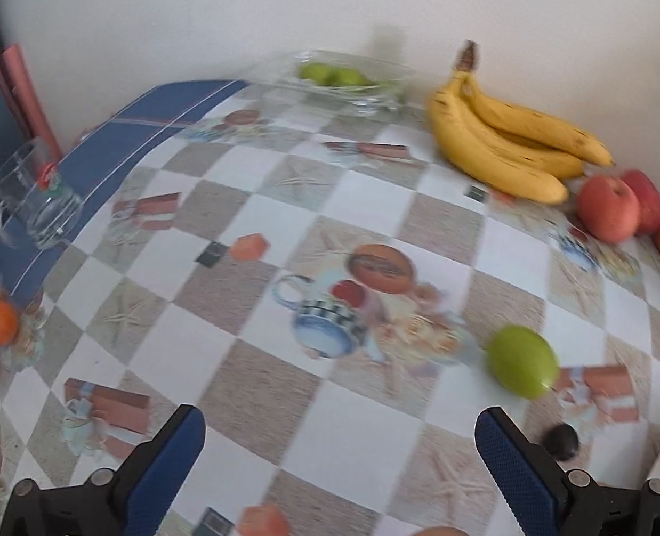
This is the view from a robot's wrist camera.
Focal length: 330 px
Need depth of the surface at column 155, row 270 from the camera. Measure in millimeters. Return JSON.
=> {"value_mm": 248}
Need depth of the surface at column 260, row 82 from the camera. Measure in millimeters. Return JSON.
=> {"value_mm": 345}
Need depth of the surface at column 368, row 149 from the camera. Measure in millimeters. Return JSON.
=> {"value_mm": 330}
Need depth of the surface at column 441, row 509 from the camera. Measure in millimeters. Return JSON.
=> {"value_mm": 141}
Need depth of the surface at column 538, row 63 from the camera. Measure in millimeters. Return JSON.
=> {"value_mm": 279}
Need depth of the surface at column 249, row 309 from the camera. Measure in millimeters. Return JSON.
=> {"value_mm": 224}
